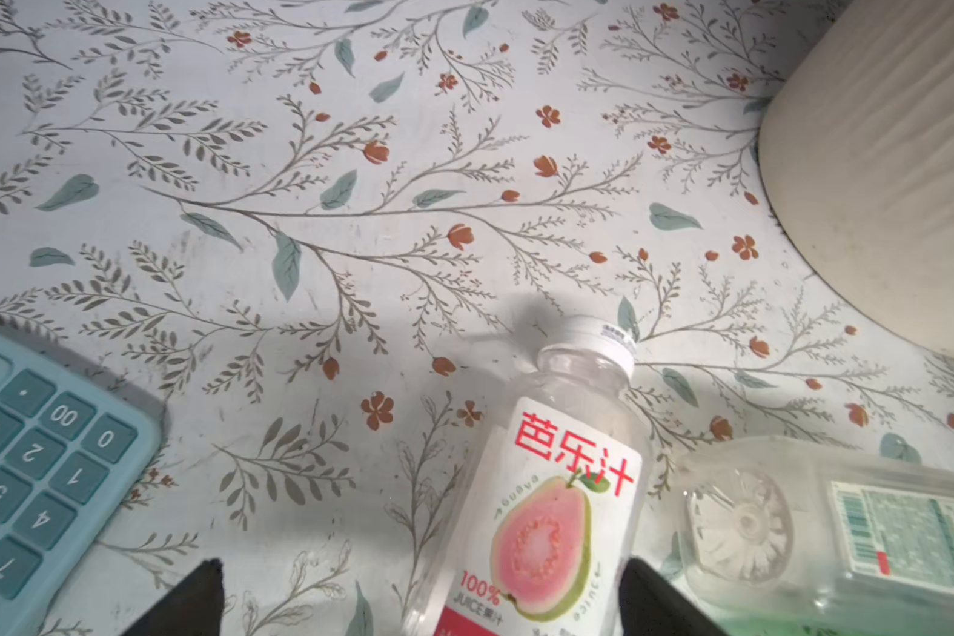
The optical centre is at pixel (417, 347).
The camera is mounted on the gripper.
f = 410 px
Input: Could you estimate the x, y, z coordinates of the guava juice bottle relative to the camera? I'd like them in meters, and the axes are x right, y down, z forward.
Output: [0.030, 0.083, 0.135]
